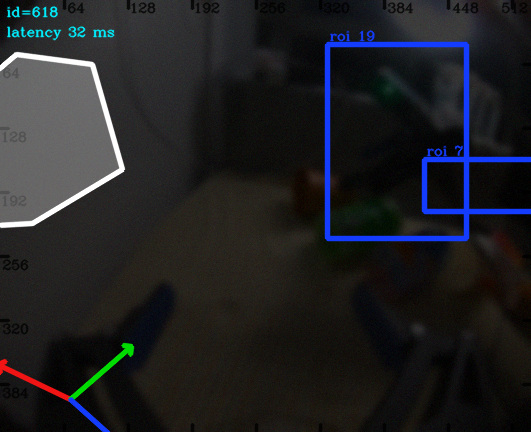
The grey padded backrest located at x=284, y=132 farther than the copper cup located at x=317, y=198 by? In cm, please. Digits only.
10.5
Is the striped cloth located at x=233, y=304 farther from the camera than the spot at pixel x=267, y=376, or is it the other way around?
striped cloth located at x=233, y=304
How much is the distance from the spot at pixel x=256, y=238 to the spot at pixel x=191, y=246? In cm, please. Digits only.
8.5
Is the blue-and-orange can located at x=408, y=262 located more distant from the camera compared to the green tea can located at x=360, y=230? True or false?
False
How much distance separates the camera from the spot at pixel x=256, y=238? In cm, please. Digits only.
27.6
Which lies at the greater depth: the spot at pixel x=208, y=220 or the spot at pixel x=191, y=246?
spot at pixel x=208, y=220
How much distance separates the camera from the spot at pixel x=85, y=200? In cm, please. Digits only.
18.6
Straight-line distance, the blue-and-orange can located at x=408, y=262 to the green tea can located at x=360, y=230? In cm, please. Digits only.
7.1
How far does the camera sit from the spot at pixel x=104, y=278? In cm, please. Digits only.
22.6
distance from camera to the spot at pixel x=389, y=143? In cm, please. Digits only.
22.8
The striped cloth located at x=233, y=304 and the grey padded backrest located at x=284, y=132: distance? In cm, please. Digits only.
32.3
